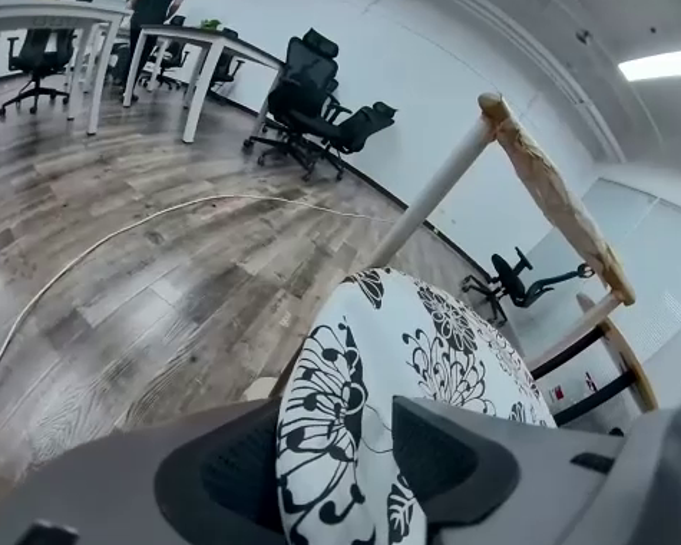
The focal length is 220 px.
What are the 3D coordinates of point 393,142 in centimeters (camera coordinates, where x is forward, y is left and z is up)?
(256.5, -67.9, 168.3)

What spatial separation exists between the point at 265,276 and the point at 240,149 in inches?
50.04

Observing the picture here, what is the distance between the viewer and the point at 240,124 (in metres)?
1.94

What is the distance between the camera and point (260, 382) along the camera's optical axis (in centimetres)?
52.0

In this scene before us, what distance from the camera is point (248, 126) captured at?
6.489ft

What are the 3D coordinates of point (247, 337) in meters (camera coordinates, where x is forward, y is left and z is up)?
(0.589, 0.275, -0.190)

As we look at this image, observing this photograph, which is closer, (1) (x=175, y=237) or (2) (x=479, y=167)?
(1) (x=175, y=237)

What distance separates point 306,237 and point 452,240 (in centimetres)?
265.7

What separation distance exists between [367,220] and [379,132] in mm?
1591

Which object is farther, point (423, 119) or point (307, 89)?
point (423, 119)

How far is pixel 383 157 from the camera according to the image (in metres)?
2.69

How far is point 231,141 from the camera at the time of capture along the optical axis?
4.937 ft

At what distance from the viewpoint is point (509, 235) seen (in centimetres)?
273.5

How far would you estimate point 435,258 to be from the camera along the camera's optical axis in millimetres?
2112

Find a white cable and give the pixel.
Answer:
(82, 256)

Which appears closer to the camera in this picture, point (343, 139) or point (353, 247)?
point (353, 247)

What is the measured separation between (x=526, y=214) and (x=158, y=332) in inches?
153.29

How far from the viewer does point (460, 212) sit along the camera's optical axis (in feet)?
9.21
